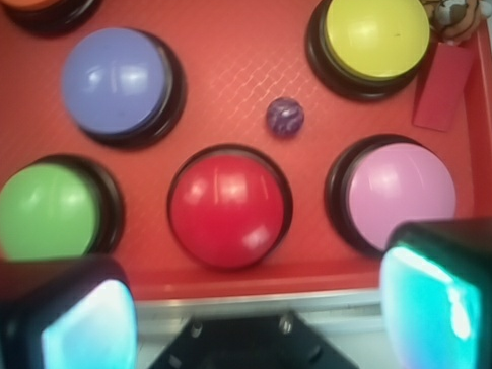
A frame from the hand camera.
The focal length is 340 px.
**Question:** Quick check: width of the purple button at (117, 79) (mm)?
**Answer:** 71

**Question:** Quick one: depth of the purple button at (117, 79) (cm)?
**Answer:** 21.0

